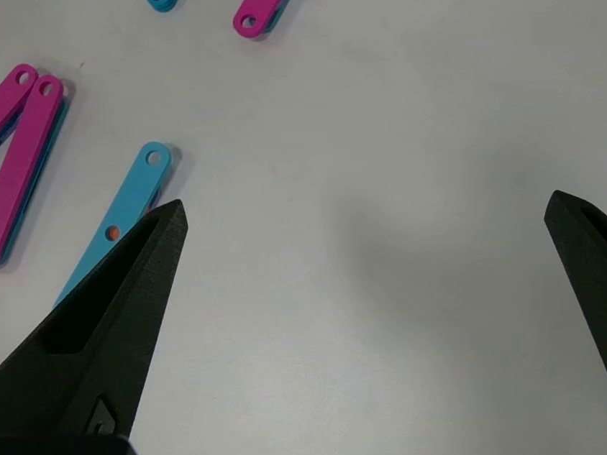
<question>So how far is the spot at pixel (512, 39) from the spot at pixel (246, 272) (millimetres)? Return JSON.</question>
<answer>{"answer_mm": 205}</answer>
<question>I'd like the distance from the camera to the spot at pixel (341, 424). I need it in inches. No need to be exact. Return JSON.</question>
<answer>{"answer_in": 10}</answer>
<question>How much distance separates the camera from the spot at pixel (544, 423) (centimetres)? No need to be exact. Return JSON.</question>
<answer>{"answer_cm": 23}</answer>
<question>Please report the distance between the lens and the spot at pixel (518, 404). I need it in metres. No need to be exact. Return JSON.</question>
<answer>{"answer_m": 0.23}</answer>
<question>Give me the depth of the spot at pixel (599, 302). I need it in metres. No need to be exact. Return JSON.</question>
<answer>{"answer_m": 0.09}</answer>
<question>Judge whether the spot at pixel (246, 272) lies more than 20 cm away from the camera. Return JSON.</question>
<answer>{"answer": true}</answer>
